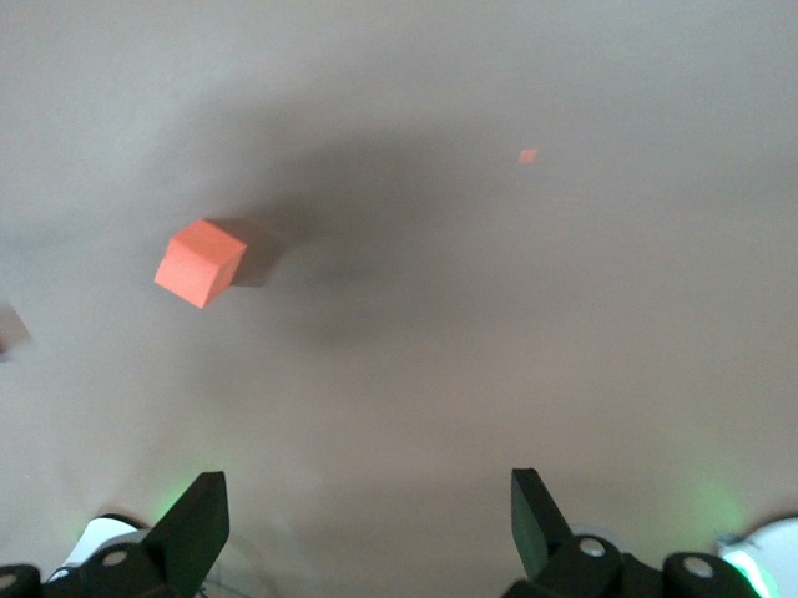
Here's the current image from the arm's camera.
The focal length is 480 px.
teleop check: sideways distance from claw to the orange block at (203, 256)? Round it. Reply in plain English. Roughly 19 centimetres to the left for the orange block at (203, 256).
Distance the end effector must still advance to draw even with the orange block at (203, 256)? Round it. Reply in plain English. The orange block at (203, 256): 35 centimetres.
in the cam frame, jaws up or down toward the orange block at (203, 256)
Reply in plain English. Go up.
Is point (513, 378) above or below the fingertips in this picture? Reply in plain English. Point (513, 378) appears above the fingertips in the picture.
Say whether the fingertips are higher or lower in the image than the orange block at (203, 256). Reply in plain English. In the image, the fingertips appear lower than the orange block at (203, 256).
